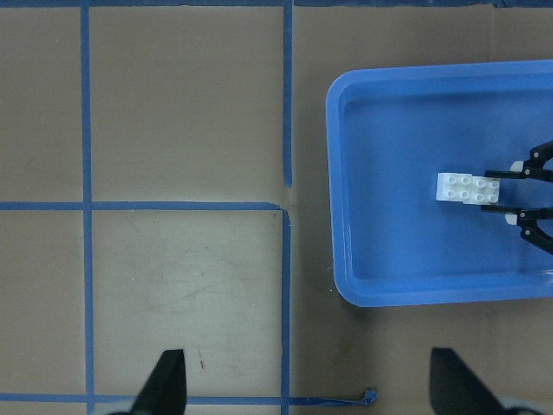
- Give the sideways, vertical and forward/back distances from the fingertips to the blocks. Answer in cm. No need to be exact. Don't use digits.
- Nineteen centimetres to the right, five centimetres up, thirty-one centimetres forward.
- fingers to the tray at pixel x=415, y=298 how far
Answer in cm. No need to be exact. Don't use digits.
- Thirty-three centimetres.
